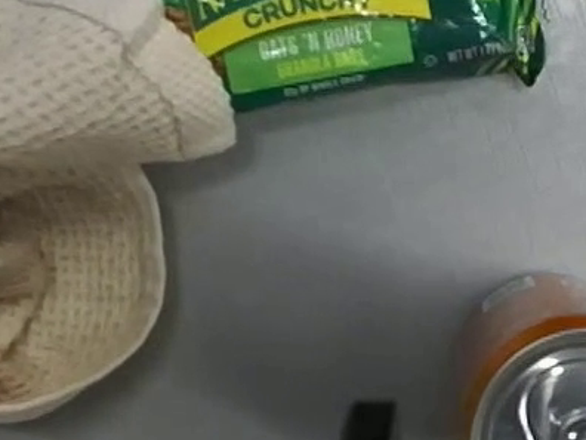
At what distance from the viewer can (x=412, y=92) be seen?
33.4 cm

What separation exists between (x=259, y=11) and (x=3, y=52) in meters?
0.067

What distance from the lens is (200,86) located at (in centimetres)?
30.5

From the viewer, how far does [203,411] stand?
0.349m

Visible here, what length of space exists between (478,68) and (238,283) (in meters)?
0.099

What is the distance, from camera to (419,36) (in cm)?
31.1

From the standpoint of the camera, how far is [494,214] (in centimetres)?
33.2

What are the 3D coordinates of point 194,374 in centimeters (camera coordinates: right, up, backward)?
(-3.0, -4.9, -34.8)

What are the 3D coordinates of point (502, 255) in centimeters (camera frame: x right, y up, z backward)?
(6.5, -1.1, -33.3)

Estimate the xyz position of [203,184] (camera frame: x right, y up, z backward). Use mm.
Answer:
(-26, 10, -345)

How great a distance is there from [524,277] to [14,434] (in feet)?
0.553

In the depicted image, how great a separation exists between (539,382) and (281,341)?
0.417ft

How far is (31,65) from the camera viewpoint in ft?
0.934

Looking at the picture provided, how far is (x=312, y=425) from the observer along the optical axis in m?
0.344

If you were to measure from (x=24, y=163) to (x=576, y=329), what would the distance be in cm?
14.8

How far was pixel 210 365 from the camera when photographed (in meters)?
0.348

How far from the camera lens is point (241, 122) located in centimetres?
34.2

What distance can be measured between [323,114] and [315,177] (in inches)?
0.75
